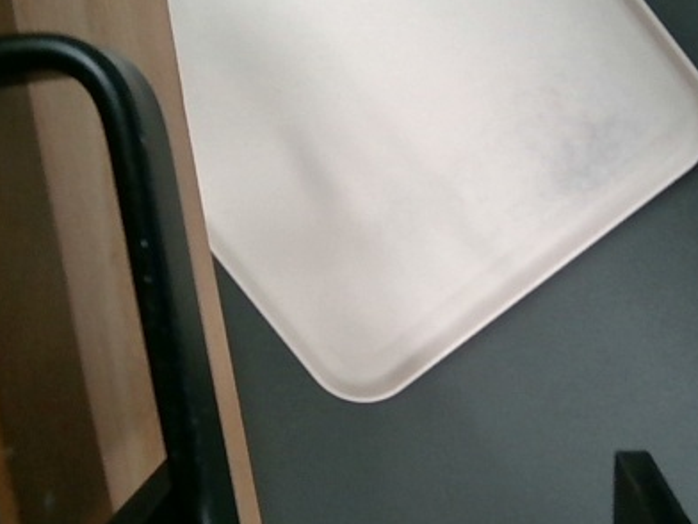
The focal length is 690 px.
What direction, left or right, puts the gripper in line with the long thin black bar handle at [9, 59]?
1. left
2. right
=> 1.
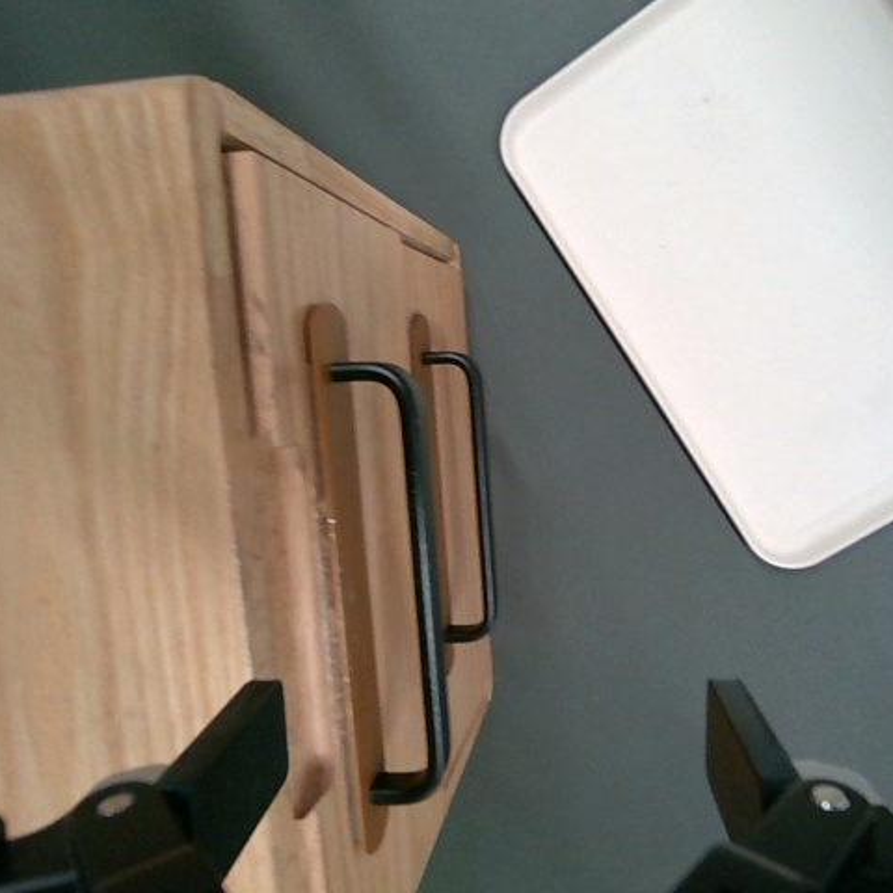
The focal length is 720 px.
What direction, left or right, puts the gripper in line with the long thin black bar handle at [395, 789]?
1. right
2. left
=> 2.
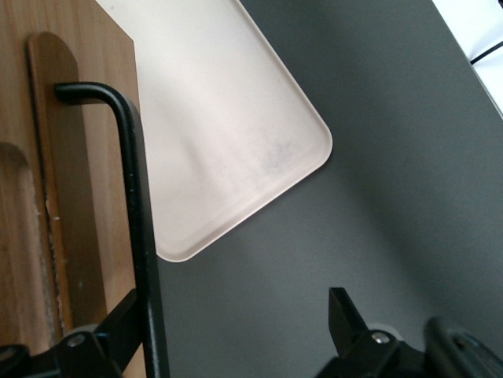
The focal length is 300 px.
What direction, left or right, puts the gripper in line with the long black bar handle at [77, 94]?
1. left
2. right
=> 1.
